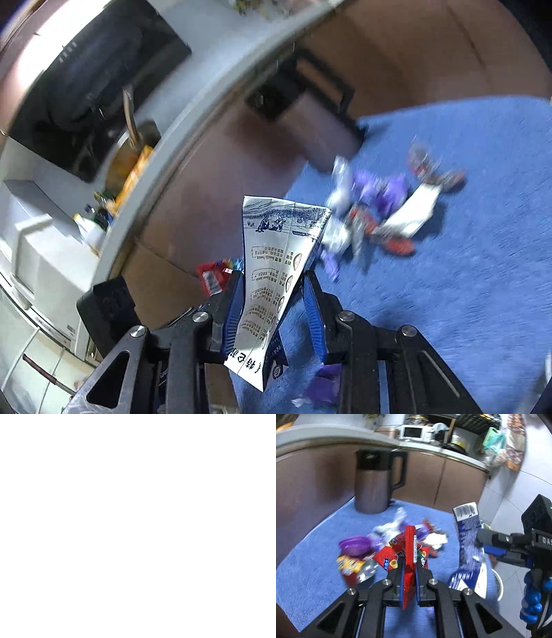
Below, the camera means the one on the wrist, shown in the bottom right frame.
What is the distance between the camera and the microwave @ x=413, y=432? 115.9 cm.
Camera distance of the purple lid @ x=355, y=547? 21.4 cm.
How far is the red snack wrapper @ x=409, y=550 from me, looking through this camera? 10.6 cm.
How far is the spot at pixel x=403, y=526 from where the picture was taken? 32.9 cm.
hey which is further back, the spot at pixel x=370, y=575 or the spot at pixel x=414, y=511 The spot at pixel x=414, y=511.
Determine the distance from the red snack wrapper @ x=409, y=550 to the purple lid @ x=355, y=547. 16.2 cm.
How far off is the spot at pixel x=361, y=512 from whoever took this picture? 40.1 cm.
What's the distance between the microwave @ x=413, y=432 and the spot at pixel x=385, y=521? 146.7 cm.
